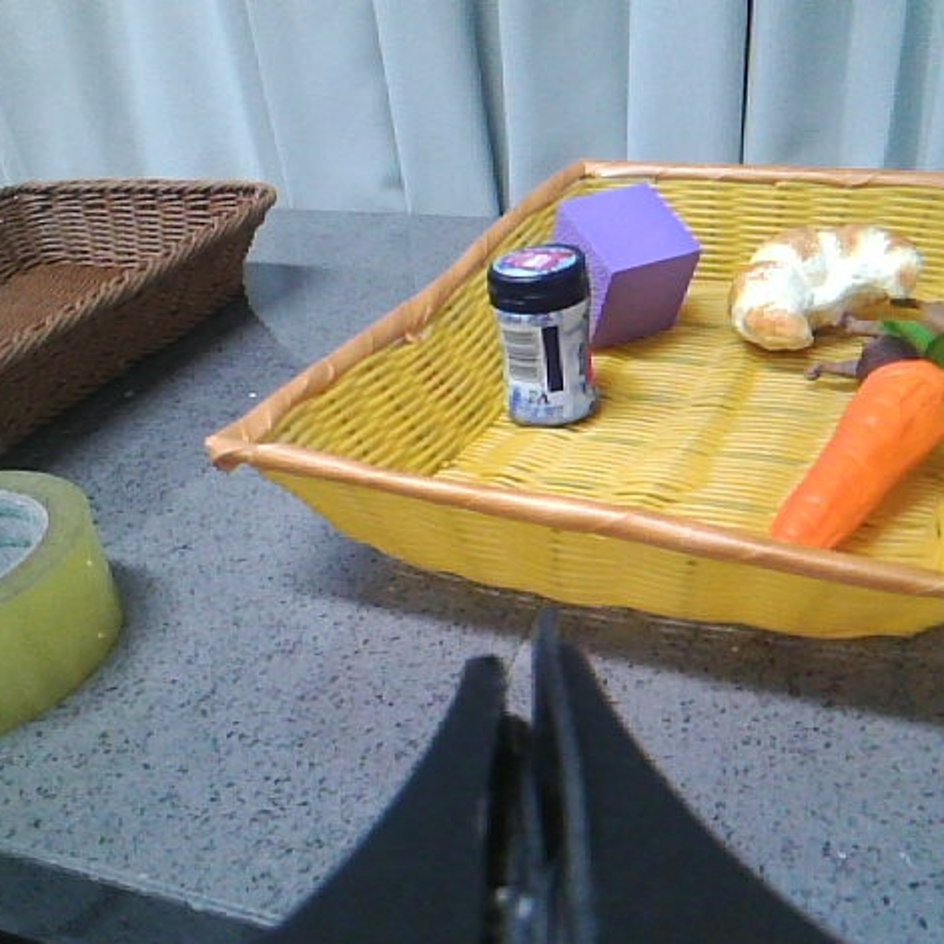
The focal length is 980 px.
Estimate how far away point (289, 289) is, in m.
0.708
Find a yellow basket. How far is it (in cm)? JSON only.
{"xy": [620, 530], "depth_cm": 30.7}
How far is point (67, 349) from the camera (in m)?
0.520
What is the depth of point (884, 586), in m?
0.284
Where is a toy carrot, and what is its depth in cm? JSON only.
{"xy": [908, 401], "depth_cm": 39.3}
